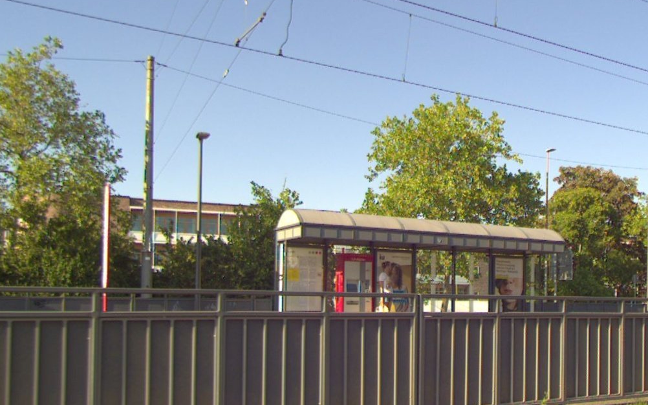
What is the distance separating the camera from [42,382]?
11.5 ft

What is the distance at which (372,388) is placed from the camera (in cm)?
432

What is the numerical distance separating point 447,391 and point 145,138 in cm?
2737

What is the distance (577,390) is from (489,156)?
97.0 feet

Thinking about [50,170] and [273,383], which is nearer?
[273,383]

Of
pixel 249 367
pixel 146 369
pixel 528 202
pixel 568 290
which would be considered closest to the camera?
pixel 146 369

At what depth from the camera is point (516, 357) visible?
485 centimetres

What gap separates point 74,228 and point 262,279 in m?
8.84

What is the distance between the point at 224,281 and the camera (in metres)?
31.7

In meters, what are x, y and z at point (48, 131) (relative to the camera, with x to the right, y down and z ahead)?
(-11.19, -2.69, 28.07)

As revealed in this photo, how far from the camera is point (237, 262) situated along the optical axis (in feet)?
102

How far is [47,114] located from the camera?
27860 mm

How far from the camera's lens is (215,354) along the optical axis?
391 centimetres

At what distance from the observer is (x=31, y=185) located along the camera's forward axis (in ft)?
91.6

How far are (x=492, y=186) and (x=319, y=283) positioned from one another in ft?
61.2

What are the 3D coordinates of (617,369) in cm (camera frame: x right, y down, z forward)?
(262, 141, 532)

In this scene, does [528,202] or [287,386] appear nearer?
[287,386]

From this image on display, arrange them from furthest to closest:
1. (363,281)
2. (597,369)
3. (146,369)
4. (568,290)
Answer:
(568,290)
(363,281)
(597,369)
(146,369)

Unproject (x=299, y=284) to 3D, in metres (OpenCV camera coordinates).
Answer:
(-0.63, 2.08, 16.70)

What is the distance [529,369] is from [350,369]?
161cm

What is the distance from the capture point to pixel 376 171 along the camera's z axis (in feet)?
113

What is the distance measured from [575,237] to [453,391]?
4636 cm

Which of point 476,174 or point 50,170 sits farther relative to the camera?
point 476,174
